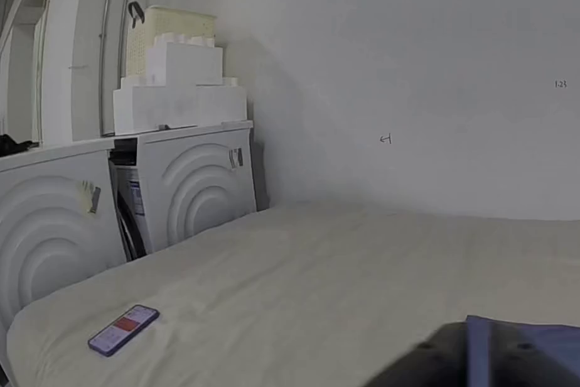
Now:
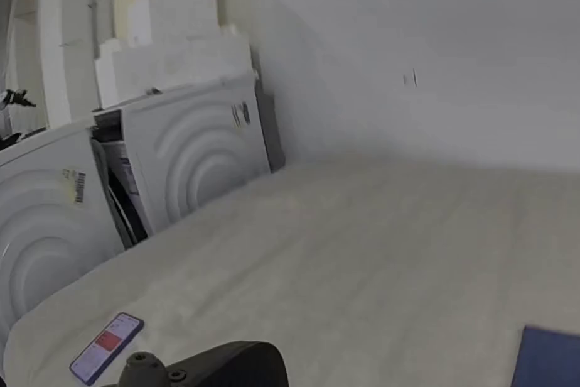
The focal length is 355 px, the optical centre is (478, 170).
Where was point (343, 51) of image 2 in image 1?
[330, 111]
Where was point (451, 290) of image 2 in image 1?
[415, 296]
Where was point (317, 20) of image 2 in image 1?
[308, 81]
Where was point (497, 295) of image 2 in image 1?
[450, 299]
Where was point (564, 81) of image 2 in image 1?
[515, 144]
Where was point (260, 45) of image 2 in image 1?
[255, 99]
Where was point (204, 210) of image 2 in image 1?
[204, 236]
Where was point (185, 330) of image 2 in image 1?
[200, 318]
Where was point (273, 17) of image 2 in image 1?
[269, 74]
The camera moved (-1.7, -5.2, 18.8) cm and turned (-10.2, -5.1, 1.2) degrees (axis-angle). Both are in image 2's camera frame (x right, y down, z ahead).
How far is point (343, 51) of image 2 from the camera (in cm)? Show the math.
Same point in image 1: (330, 111)
Lens distortion: too large to triangulate
Estimated depth ≈ 111.5 cm
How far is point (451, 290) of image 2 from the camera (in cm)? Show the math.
Same point in image 1: (415, 296)
Lens distortion: too large to triangulate
Estimated depth ≈ 50.2 cm
